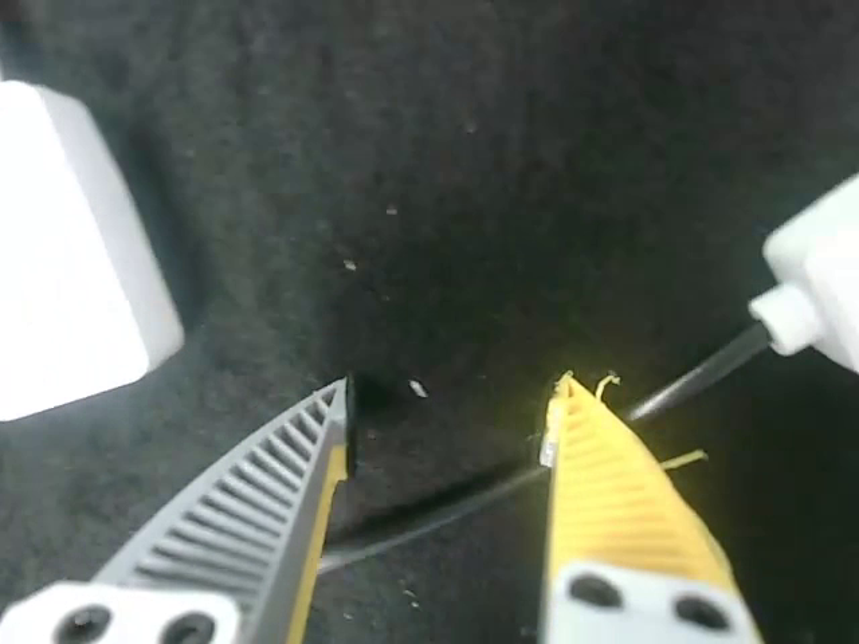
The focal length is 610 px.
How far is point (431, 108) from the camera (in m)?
0.12
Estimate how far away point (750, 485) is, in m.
0.13
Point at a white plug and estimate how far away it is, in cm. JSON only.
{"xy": [820, 283], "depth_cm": 10.3}
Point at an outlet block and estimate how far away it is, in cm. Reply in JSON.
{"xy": [67, 269], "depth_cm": 10.5}
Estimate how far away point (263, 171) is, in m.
0.12
